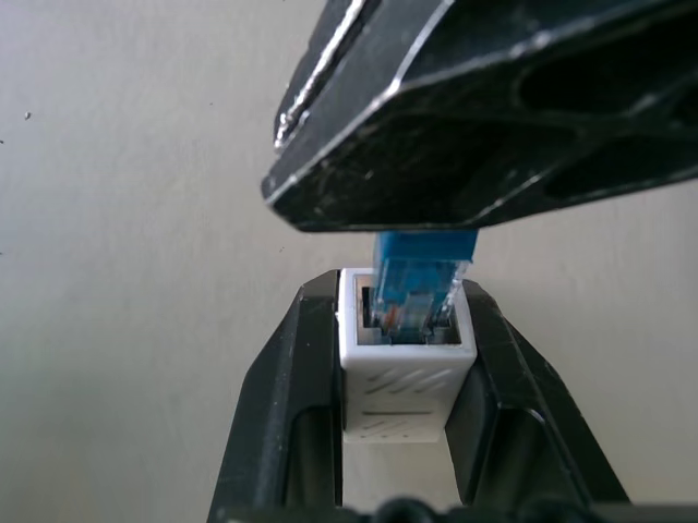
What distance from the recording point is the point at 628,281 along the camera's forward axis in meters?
0.112

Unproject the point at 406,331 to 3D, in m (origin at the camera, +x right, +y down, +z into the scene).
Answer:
(0.009, 0.011, 0.068)

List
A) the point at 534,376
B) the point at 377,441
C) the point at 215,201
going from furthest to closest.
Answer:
1. the point at 215,201
2. the point at 377,441
3. the point at 534,376

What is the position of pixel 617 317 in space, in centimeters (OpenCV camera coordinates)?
(6.8, 1.4, 10.8)

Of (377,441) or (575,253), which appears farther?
(575,253)

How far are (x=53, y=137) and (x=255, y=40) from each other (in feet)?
0.208

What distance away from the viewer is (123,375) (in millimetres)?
94

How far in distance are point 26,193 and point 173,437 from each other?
0.073m

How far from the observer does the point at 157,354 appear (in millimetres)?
97

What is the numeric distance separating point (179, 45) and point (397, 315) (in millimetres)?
112

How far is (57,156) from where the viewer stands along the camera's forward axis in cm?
11.3

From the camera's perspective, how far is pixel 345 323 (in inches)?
2.72

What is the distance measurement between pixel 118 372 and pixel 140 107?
7.4 cm

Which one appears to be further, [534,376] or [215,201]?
[215,201]

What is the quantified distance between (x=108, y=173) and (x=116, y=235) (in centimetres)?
1.9

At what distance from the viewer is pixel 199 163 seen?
0.378ft

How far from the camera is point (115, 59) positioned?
125mm

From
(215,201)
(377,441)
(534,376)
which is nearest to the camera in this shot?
(534,376)

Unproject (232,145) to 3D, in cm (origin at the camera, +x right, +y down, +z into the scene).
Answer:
(-3.2, -3.2, 11.7)

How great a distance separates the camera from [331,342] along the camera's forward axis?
67mm

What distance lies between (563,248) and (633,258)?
0.020 meters

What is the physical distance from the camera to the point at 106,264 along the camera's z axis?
0.339ft

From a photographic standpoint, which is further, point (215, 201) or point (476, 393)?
point (215, 201)
